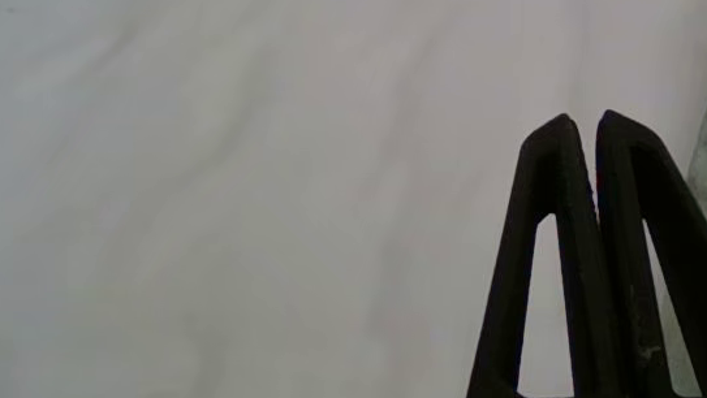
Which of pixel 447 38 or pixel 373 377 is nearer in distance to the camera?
pixel 373 377

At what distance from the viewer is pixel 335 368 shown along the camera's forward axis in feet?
0.952

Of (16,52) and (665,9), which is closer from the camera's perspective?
(665,9)

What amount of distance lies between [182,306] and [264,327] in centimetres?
3.1

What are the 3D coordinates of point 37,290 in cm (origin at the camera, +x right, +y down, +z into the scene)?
(-11.0, 3.2, 32.8)

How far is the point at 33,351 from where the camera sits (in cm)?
31.9

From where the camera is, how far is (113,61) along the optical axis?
0.365 meters

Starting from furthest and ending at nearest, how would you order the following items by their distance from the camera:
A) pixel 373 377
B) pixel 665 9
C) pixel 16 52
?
pixel 16 52
pixel 665 9
pixel 373 377

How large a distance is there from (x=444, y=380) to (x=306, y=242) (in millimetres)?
71

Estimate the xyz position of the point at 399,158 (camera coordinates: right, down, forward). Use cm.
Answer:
(1.8, -1.5, 31.7)

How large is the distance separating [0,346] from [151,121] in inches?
3.78

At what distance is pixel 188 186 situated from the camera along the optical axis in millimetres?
331

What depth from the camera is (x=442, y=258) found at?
297 mm

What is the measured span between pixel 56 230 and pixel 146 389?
7.3cm

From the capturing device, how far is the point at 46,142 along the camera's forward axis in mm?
354

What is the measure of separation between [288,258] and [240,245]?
1.9 cm

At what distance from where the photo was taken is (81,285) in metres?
0.324

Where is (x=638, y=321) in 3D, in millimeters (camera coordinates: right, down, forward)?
(31, 14, 89)

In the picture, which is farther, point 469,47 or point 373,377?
point 469,47

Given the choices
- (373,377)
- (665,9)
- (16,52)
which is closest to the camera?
(373,377)

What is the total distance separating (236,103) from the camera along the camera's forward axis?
0.344 m

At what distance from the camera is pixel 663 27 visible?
1.050 ft

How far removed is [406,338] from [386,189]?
0.057 meters
